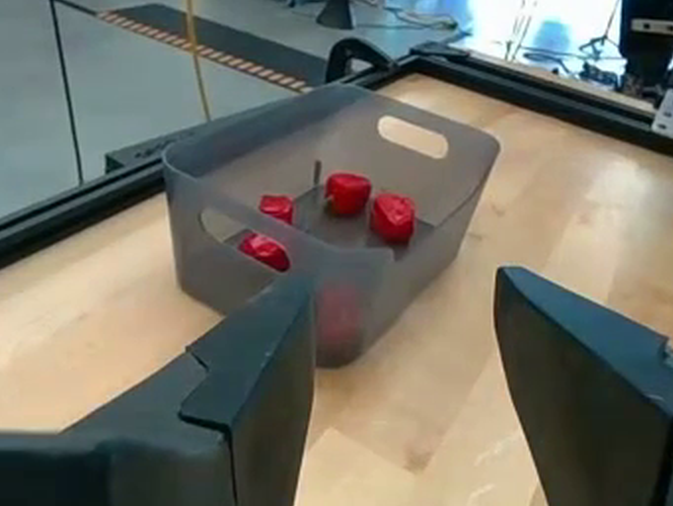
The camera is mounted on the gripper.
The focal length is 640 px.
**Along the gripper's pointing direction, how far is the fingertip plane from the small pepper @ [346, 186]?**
approximately 33.4 cm

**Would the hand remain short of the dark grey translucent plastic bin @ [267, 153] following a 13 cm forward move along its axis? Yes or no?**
yes

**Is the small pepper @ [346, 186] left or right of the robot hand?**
left

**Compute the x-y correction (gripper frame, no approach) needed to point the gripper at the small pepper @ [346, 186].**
left by 1.0 cm, then down by 9.4 cm

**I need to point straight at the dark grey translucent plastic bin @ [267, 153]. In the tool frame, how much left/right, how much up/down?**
left by 6.4 cm, then down by 6.5 cm

